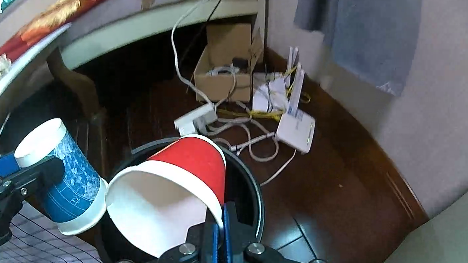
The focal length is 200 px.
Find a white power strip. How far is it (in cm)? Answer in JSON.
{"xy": [196, 119], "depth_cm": 61.4}
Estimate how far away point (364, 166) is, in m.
0.504
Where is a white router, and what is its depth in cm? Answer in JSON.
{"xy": [297, 133], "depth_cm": 57.0}
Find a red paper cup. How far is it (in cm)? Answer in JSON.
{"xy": [189, 172], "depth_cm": 11.1}
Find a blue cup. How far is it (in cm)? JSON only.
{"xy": [73, 182], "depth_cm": 12.6}
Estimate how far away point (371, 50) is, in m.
0.234
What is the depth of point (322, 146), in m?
0.569
